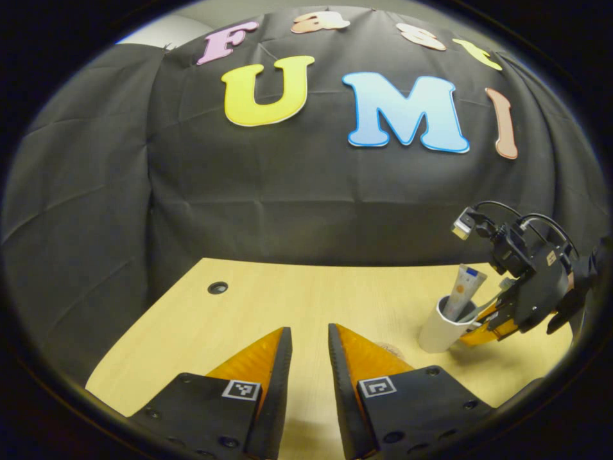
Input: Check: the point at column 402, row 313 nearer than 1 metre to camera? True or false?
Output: true
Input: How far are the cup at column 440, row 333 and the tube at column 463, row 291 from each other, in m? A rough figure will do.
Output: 0.10 metres
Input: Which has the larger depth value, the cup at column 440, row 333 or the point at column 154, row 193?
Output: the point at column 154, row 193
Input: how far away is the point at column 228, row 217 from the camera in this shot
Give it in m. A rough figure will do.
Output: 0.77 metres
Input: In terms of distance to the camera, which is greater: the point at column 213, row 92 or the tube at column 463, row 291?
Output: the point at column 213, row 92
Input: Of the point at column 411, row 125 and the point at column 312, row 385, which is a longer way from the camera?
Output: the point at column 411, row 125
